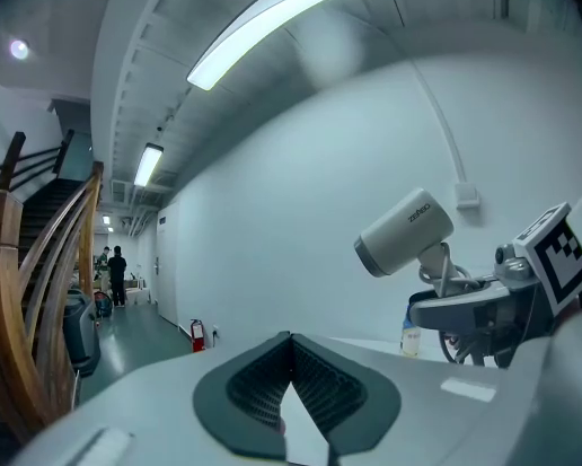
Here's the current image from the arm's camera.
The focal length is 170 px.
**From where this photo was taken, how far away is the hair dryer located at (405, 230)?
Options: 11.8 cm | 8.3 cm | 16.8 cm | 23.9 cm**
16.8 cm

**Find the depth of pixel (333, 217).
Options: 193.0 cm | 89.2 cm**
89.2 cm

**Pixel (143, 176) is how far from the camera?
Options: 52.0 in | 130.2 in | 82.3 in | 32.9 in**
82.3 in

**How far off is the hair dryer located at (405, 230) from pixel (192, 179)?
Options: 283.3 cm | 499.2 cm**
283.3 cm

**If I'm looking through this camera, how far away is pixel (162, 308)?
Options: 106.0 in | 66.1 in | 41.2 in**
106.0 in

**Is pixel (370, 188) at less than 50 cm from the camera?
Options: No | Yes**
No

